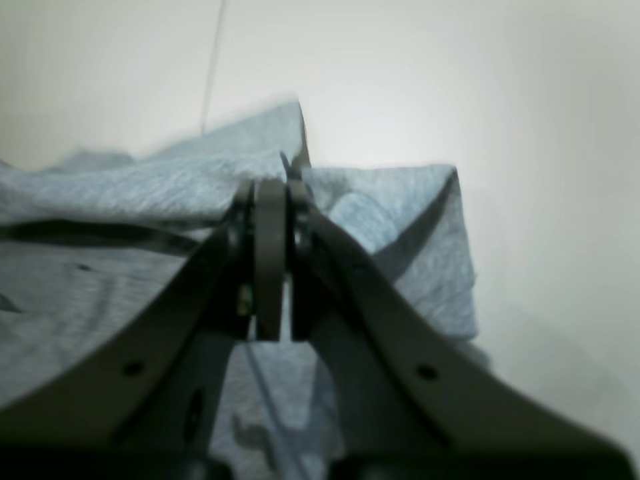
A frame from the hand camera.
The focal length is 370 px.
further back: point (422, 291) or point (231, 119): Point (231, 119)
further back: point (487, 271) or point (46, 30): Point (46, 30)
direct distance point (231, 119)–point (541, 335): 8.3 inches
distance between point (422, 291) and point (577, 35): 5.8 inches
